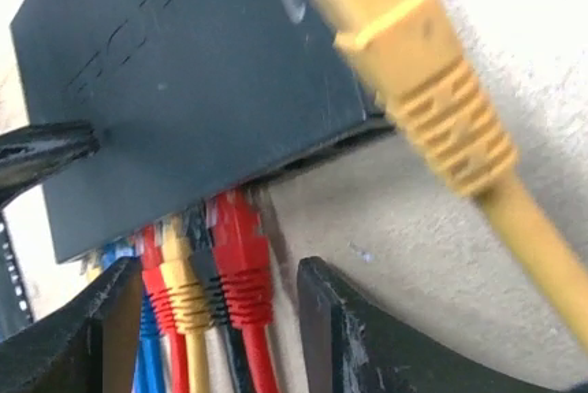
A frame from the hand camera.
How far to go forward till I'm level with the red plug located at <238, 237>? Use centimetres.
That'd be 1.6 cm.
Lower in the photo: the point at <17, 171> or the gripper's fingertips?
In the photo, the gripper's fingertips appear lower than the point at <17, 171>.
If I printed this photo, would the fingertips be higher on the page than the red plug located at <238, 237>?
No.
